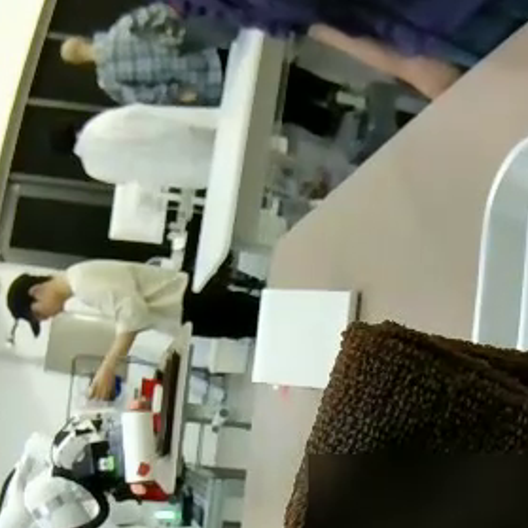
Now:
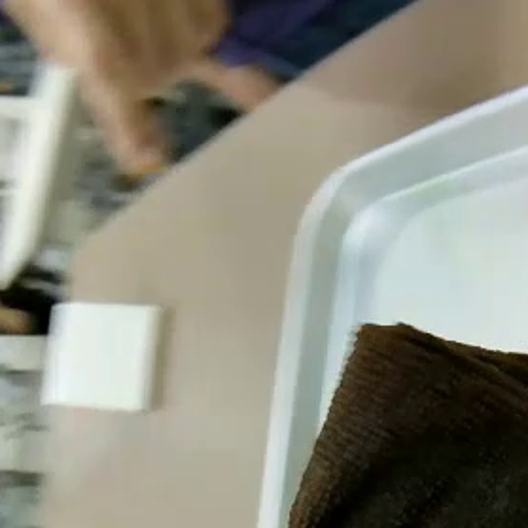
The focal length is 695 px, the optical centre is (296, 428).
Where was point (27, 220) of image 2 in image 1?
[222, 224]
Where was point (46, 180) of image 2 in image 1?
[240, 181]
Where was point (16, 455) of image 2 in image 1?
[217, 450]
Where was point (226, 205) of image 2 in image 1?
[415, 191]
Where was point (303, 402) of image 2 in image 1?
hidden
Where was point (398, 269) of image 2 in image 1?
out of view
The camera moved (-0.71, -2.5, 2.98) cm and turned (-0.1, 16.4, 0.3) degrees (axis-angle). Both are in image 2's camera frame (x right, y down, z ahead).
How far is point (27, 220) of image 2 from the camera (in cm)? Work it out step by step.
Same point in image 1: (222, 224)
Lens distortion: too large to triangulate
Depth ~ 179.0 cm
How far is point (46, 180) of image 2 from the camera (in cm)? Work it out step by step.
Same point in image 1: (240, 181)
Lens distortion: too large to triangulate
Depth ~ 174.9 cm
